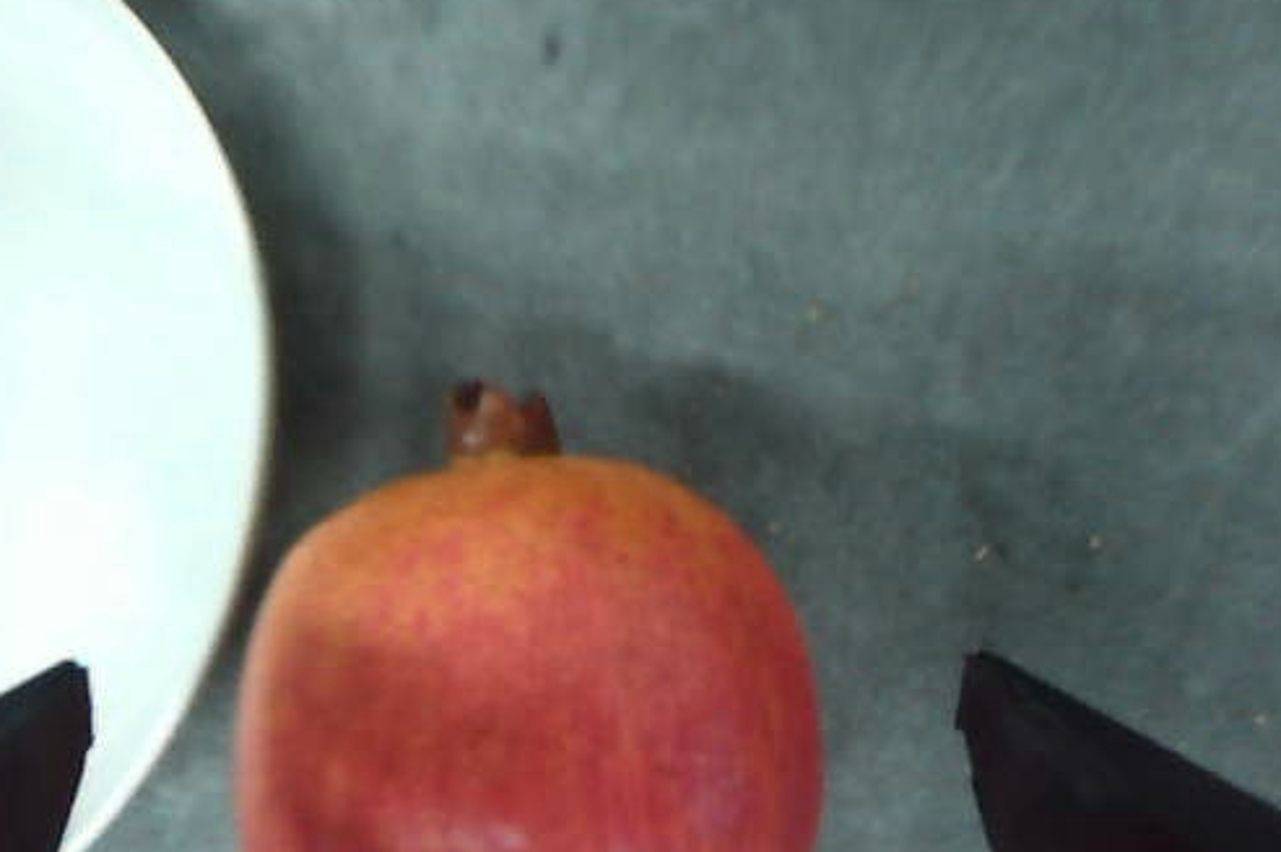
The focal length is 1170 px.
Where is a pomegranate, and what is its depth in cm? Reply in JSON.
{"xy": [531, 741], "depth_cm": 12.4}
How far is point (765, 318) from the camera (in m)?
0.194
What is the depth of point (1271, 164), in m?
0.179
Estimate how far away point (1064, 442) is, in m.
0.181
